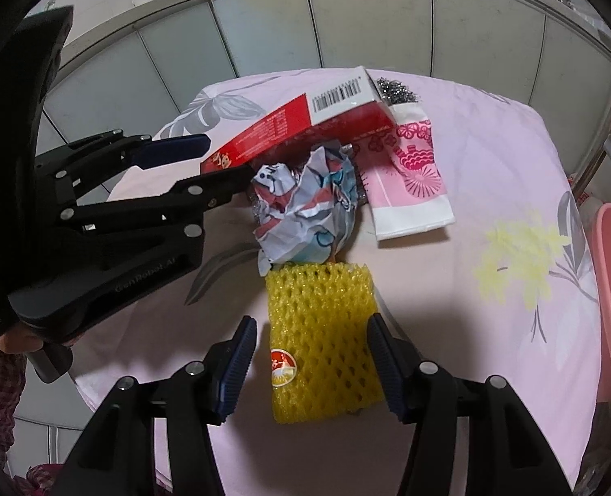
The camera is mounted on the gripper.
pixel (308, 278) range from camera: 12 centimetres
pixel (462, 88) range from camera: 22 centimetres
pixel (108, 204) range from camera: 8 centimetres
